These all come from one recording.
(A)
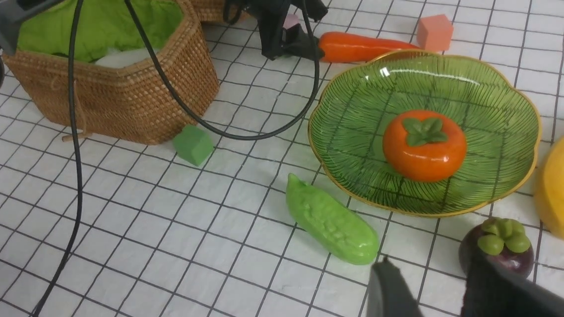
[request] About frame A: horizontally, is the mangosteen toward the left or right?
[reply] right
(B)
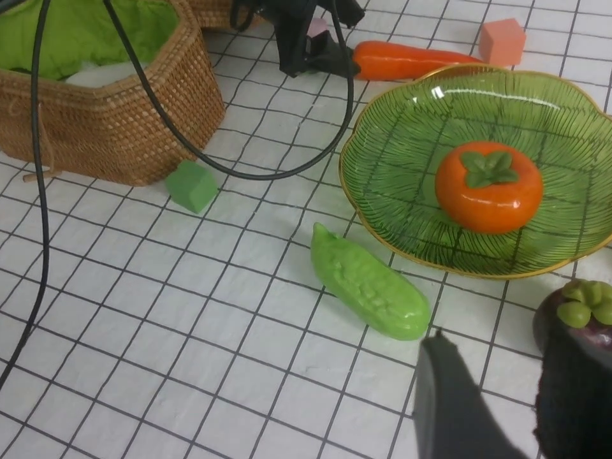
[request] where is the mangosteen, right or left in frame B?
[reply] right
